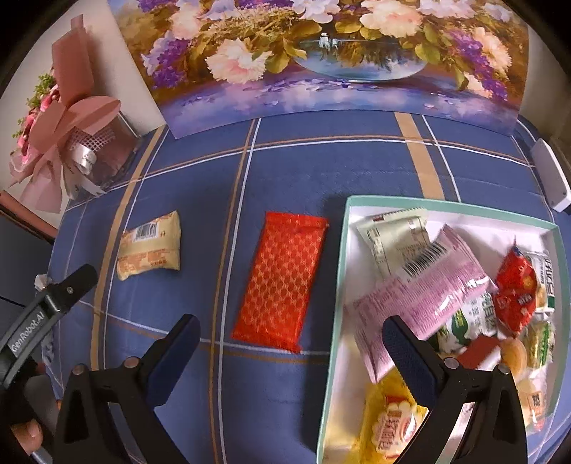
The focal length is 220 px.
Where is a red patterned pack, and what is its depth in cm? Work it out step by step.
Position in the image: (276, 298)
Endpoints: (250, 272), (311, 285)
Apparent size = √((311 − 250)² + (285 − 272)²) = 62 px
True size ≈ 5.3 cm
Depth = focal length × true size / apparent size = 220 × 5.3 / 62 = 18.8 cm
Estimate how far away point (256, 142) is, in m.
0.254
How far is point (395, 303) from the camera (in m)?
0.118
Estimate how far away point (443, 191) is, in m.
0.181
